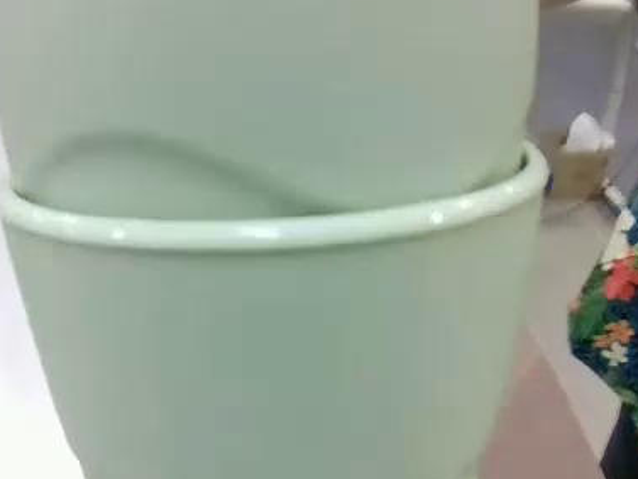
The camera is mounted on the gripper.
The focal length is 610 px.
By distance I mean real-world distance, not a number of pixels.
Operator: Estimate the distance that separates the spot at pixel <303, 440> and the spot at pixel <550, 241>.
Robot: 2.278 metres
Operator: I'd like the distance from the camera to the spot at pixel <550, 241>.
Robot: 2.171 metres
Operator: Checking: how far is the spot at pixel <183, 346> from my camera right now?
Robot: 0.059 metres
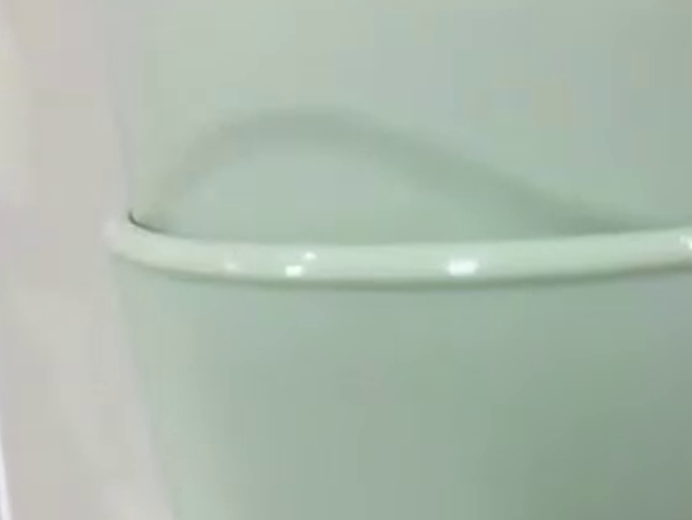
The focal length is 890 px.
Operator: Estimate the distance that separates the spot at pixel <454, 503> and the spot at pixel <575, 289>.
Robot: 0.018 metres
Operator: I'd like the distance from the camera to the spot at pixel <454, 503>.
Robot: 0.060 metres
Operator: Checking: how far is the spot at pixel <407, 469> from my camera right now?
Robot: 0.060 metres
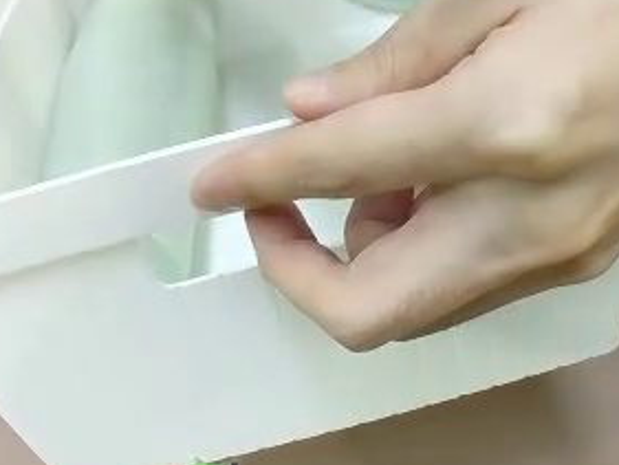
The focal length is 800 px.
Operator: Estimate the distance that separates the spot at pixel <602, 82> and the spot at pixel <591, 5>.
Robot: 0.017 metres
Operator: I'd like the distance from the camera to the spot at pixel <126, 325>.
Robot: 0.243 metres
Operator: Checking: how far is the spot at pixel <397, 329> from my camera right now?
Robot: 0.180 metres
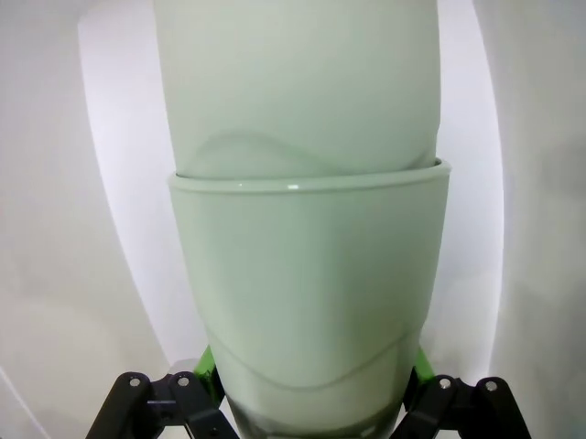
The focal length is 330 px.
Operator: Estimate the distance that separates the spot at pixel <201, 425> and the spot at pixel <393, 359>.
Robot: 0.055 metres
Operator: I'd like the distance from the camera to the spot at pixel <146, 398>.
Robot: 0.082 metres
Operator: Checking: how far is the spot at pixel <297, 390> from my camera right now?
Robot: 0.077 metres
